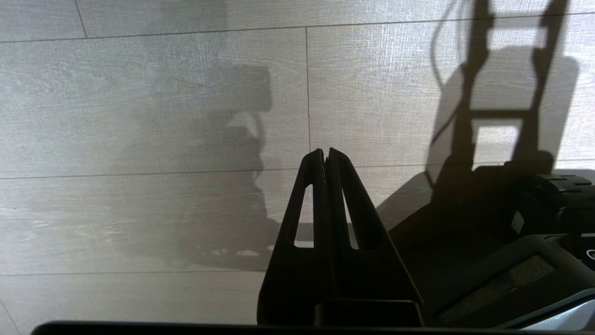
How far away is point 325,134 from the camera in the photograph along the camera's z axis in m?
0.442

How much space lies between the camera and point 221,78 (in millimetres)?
414

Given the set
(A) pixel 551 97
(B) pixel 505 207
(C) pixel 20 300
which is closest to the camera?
(A) pixel 551 97

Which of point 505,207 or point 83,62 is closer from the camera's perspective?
point 83,62

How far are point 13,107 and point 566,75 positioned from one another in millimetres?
774

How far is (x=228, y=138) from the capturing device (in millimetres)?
448

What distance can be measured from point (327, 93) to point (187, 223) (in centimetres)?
31.5

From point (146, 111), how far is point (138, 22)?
0.118m

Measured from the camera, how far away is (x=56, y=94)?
430mm

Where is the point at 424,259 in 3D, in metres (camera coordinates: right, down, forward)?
(0.194, 0.138, 0.467)

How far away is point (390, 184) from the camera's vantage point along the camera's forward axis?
47.3cm

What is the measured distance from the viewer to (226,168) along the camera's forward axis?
0.468 metres

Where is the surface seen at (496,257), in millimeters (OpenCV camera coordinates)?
(206, 91, 313)

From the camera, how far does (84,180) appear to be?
48.6 cm

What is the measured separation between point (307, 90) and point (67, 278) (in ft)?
1.899

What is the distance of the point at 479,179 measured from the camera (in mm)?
465

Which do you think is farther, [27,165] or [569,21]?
[27,165]

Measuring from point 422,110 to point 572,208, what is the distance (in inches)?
8.23

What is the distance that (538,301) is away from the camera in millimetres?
255

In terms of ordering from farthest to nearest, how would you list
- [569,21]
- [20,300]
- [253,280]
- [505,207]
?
[20,300] > [253,280] > [505,207] > [569,21]

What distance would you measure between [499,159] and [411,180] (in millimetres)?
132

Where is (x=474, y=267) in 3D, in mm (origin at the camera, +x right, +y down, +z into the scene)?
(190, 105, 325)

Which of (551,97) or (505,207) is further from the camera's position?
(505,207)
